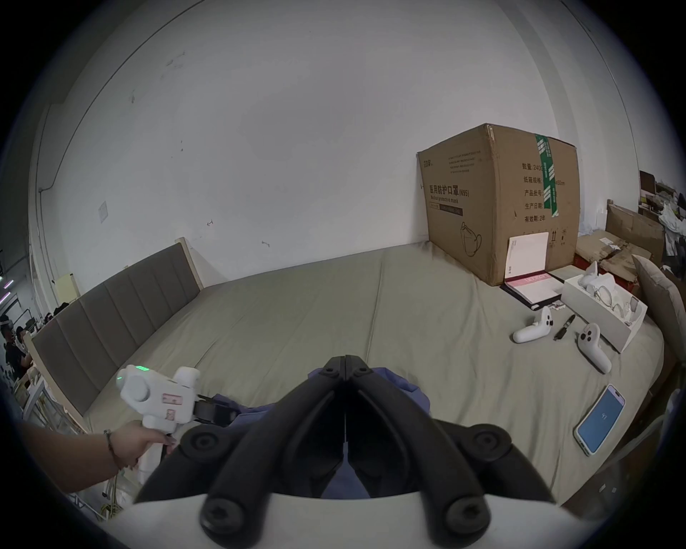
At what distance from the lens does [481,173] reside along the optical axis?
46.8 cm

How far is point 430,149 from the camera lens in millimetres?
759

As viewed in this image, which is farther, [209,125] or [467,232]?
[209,125]

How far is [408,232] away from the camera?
1.089 m

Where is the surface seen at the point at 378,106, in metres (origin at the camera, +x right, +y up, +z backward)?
(0.188, 0.883, -0.819)

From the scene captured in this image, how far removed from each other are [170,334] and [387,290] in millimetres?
940

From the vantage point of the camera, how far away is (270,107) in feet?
2.650

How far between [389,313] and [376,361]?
0.176m

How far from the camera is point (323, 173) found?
0.969 meters

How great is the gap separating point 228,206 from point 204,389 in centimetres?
99.0

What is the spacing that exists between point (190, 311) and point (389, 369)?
1.006 metres

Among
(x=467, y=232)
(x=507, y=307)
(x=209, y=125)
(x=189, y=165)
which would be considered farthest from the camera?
(x=189, y=165)

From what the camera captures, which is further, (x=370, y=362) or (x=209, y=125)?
(x=209, y=125)

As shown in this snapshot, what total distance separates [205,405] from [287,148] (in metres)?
1.108

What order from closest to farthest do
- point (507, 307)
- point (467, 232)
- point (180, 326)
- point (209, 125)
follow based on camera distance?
point (507, 307) < point (467, 232) < point (180, 326) < point (209, 125)

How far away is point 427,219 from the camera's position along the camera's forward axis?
3.470ft

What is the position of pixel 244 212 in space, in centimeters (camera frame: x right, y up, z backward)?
(-55.9, 35.3, -103.9)

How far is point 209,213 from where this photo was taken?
103.0 cm

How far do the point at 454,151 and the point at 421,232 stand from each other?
552mm

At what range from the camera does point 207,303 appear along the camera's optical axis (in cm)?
90.7

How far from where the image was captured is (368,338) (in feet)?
1.540

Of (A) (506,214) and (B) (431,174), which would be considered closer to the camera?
(A) (506,214)

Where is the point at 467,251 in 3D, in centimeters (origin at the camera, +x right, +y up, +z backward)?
(47.3, 8.9, -67.2)
